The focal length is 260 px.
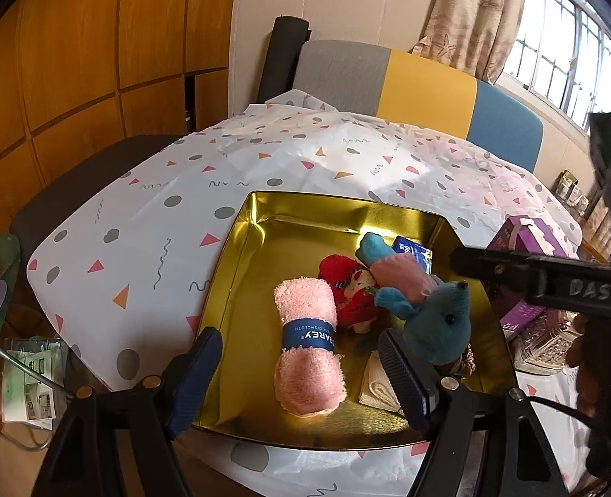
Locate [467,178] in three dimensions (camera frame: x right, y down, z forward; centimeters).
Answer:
(49.2, -21.9, 64.3)

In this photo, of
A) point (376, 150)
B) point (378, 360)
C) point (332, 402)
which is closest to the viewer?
point (332, 402)

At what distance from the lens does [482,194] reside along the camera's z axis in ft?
1.910

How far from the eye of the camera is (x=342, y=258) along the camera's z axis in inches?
10.74

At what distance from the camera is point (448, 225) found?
316 mm

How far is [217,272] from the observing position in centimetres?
21.6

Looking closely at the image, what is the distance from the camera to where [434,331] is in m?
0.172

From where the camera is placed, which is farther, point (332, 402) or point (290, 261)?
point (290, 261)

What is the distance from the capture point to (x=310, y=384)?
0.532ft

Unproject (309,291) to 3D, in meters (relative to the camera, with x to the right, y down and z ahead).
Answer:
(0.003, 0.038, 0.222)

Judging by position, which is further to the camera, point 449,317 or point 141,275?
point 141,275

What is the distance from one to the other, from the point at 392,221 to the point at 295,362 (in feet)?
0.801

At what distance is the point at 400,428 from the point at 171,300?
10.20 inches

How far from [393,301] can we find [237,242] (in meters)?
0.176

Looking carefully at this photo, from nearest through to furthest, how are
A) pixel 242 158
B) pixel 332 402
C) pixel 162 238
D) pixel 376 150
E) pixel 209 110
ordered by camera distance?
pixel 332 402
pixel 162 238
pixel 242 158
pixel 376 150
pixel 209 110

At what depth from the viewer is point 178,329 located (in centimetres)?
21.9

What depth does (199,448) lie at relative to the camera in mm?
145

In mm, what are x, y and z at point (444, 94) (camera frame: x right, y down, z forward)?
(551, -612, 762)

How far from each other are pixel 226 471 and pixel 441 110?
1147mm

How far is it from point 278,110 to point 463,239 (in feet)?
2.513

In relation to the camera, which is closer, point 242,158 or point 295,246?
point 295,246

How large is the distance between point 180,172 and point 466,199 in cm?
67.1

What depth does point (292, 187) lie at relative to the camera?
1.403 ft
